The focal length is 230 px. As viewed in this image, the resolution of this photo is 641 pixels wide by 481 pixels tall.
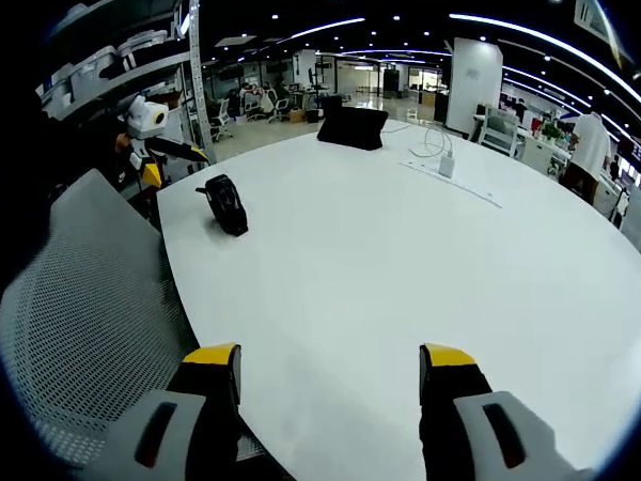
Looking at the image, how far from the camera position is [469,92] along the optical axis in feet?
12.219

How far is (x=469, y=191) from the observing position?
44.1cm

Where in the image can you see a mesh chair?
(90, 321)

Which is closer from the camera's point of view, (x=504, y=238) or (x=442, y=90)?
(x=504, y=238)

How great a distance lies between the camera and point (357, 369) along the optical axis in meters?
0.189

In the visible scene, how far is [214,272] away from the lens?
0.297 meters

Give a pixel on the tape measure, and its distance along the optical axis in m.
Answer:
[225, 203], 0.335 m

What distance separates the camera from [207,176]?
0.576m

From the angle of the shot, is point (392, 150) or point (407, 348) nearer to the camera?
point (407, 348)

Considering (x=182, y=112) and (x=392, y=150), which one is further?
(x=182, y=112)

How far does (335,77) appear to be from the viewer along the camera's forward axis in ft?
15.221

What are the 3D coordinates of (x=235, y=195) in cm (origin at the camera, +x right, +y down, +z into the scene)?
(-13.7, -7.3, 34.4)

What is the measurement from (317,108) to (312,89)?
0.767 m

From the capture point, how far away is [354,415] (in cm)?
15.4

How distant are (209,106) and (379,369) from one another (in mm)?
4549

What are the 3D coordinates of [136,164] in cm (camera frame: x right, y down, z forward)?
(-30.5, -12.6, 26.7)

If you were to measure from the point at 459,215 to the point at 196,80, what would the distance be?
1.198m

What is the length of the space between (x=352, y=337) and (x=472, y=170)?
61.8 cm

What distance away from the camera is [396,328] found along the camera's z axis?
219mm
